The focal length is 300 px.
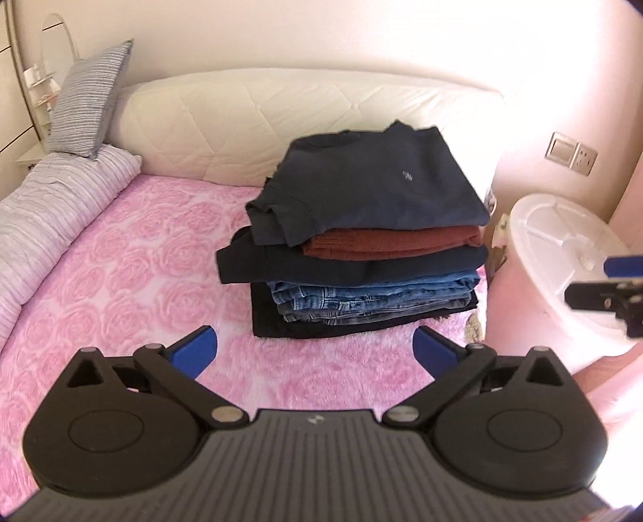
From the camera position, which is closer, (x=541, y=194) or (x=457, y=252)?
(x=457, y=252)

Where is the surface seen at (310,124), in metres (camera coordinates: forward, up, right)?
(0.622, 0.315, -0.023)

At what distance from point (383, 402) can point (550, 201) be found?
0.708m

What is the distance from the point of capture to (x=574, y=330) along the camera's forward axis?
0.403 metres

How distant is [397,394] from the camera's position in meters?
0.387

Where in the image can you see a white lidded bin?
(563, 273)

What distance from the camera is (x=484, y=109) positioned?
0.530 metres

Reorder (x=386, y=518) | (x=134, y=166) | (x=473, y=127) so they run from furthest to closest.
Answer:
(x=134, y=166)
(x=473, y=127)
(x=386, y=518)

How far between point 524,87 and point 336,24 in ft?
1.589

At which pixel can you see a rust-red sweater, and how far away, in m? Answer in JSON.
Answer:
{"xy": [386, 243], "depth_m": 0.339}

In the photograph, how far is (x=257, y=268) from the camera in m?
0.335

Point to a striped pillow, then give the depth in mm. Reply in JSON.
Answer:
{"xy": [89, 109], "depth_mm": 623}

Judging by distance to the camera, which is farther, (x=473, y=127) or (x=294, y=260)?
(x=473, y=127)

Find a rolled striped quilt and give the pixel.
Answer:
(48, 213)

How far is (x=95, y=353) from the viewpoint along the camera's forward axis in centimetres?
7.4

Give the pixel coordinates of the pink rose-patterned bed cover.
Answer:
[121, 261]

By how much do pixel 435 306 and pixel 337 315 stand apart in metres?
0.143

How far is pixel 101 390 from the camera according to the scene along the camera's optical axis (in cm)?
5.6

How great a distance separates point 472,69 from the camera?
0.530 meters

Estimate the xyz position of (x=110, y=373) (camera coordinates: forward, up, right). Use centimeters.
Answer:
(6.6, -3.1, -5.9)

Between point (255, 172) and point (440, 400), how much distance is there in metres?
0.732

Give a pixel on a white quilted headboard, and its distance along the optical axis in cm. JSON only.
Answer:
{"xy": [281, 117], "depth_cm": 62.9}

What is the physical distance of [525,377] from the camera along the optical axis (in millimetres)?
65
